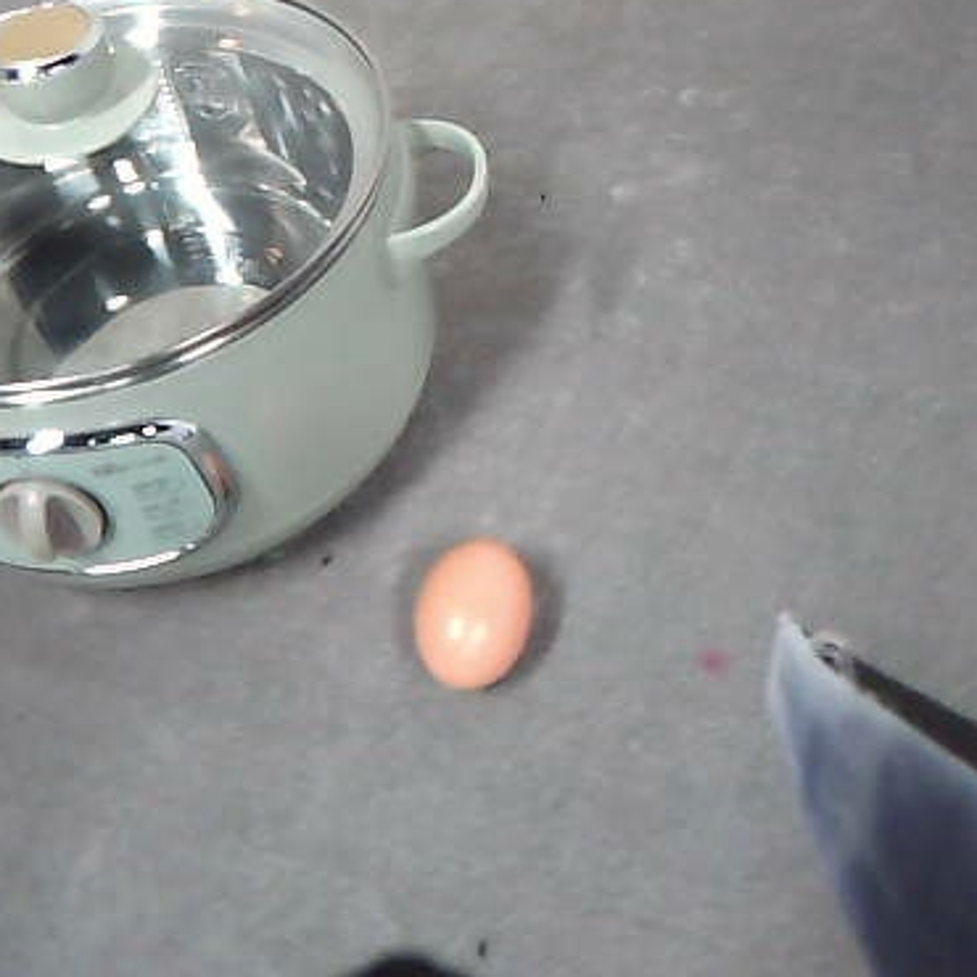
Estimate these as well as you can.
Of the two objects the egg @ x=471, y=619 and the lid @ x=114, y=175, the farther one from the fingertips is the lid.
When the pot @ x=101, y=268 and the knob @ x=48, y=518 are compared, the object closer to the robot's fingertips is the knob.
